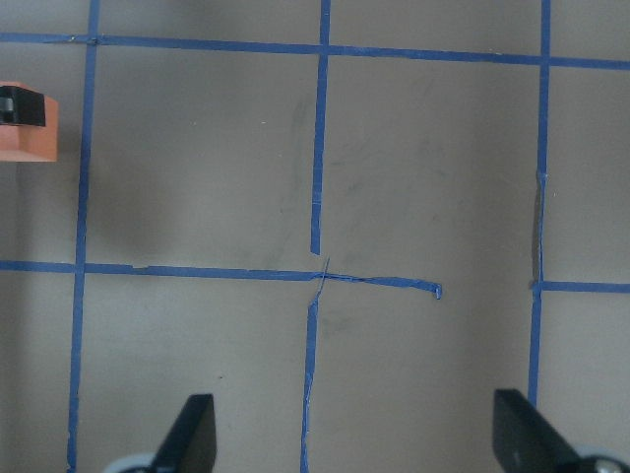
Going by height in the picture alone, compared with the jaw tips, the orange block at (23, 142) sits higher.
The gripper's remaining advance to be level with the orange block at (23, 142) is 25.7 centimetres.
